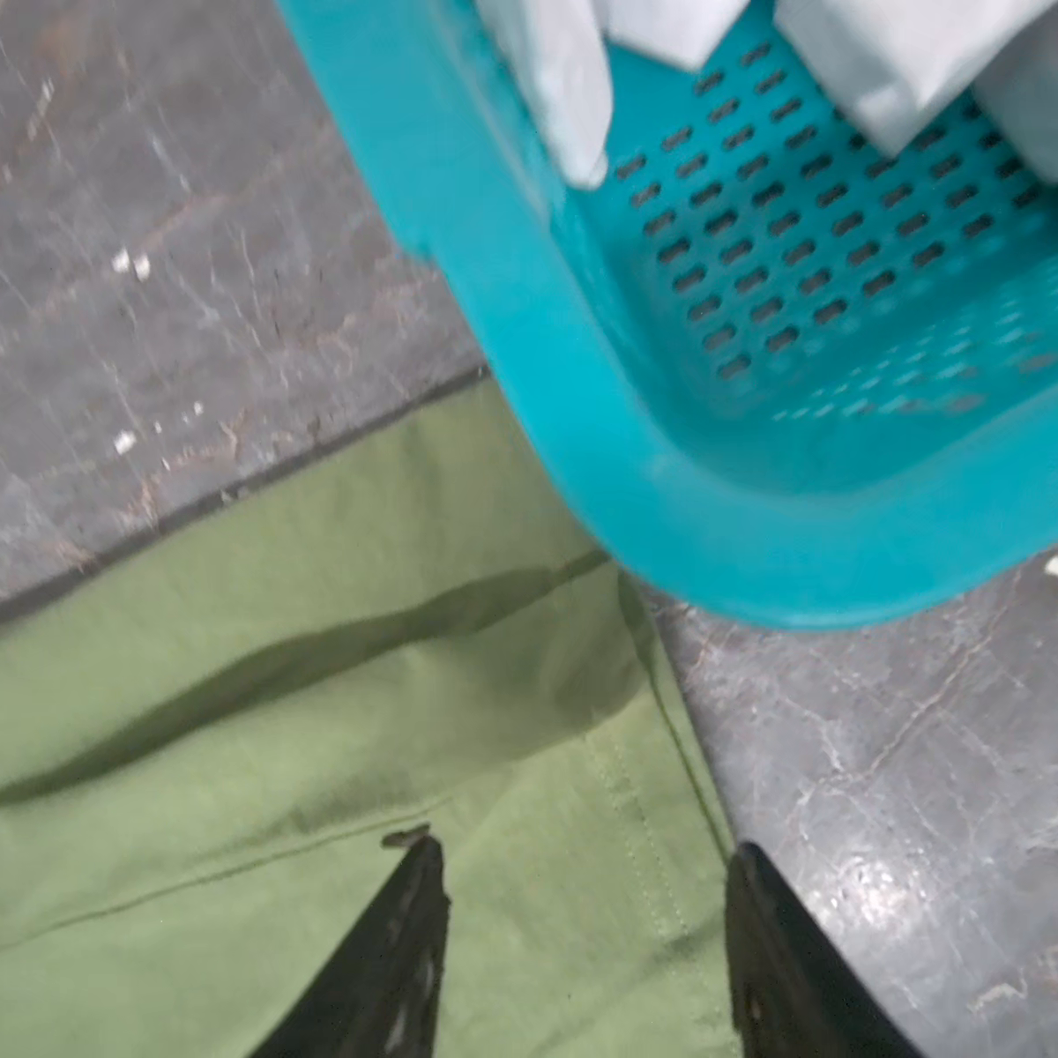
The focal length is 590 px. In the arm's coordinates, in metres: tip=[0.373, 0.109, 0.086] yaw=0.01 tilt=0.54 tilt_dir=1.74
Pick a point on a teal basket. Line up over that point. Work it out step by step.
Teal basket: pixel (603, 384)
Going straight down, the gripper lands at: (613, 734)
Offset right in the picture ~ 0.005 m
Offset up in the picture ~ 0.065 m
Picture right, in the arm's axes = (cos(yaw), sin(yaw)) = (cos(0.01), sin(0.01)) = (1.000, 0.010)
Picture up, in the arm's axes = (-sin(yaw), cos(yaw)) = (-0.010, 1.000)
Move = offset right * picture right + offset up * picture up = 0.005 * (1.000, 0.010) + 0.065 * (-0.010, 1.000) = (0.004, 0.065) m
Goal = tip + move = (0.373, 0.109) + (0.004, 0.065) = (0.377, 0.174) m
Distance to move = sqrt(0.004**2 + 0.065**2) = 0.065 m
Already lined up (within 0.02 m)? 0.065 >= 0.02, so no
